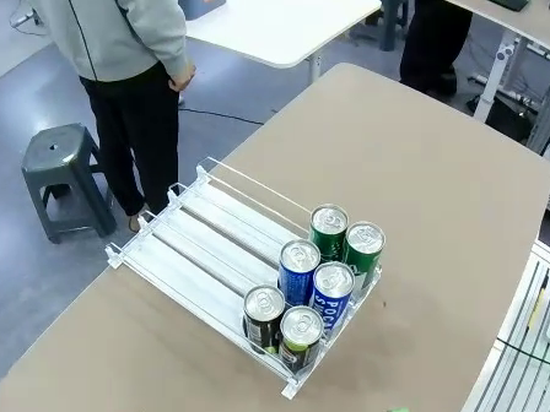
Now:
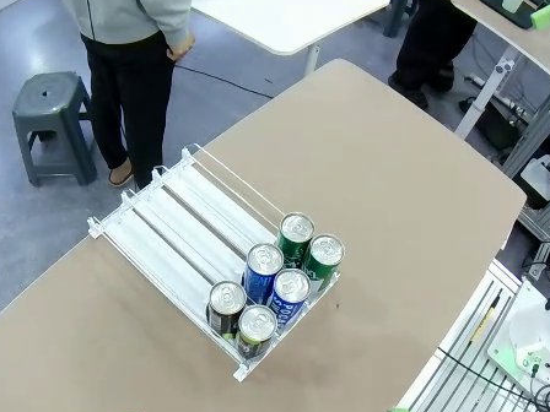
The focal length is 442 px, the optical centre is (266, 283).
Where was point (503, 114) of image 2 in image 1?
[512, 107]
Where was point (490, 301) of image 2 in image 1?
[539, 282]
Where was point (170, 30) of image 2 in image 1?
[168, 58]
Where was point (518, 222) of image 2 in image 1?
[548, 210]
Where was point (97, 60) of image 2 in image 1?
[100, 102]
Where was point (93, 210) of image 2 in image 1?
hidden
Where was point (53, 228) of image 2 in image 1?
[78, 283]
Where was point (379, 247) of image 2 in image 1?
[418, 237]
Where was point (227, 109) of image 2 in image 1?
[238, 144]
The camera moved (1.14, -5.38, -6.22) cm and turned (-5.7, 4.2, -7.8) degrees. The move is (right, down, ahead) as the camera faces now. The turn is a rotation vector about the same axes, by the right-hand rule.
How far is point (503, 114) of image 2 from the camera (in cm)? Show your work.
Match in image 1: (512, 107)
Lens distortion: too large to triangulate
Estimated depth ~ 241.2 cm
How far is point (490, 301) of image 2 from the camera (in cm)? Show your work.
Match in image 1: (539, 282)
Lens distortion: too large to triangulate
Estimated depth ~ 96.1 cm
